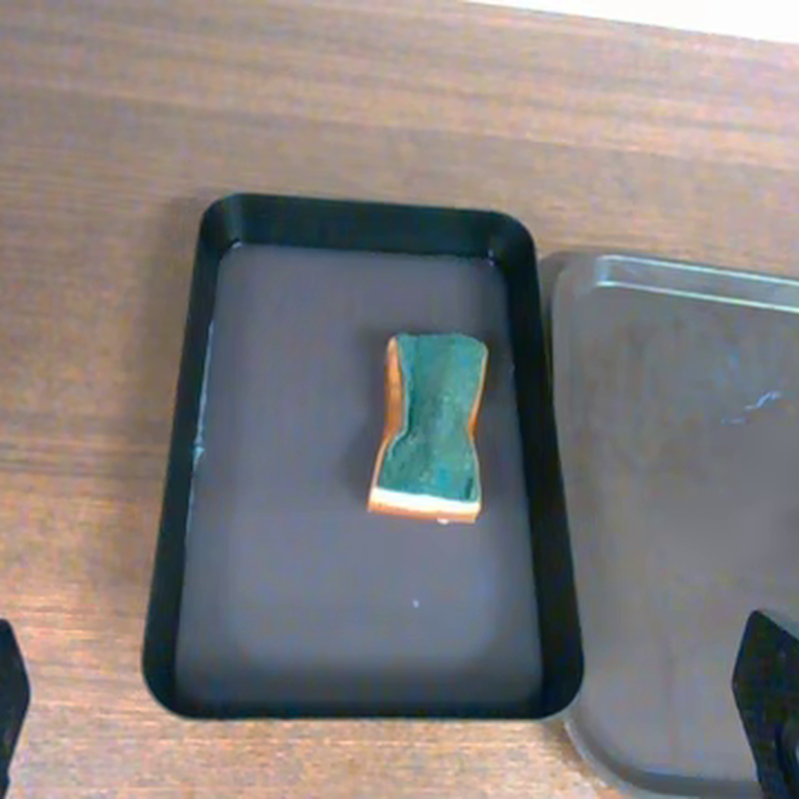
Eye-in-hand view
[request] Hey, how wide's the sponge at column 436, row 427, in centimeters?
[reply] 4.6
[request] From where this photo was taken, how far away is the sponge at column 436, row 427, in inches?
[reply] 14.3
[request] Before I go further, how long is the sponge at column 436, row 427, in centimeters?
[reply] 10.0
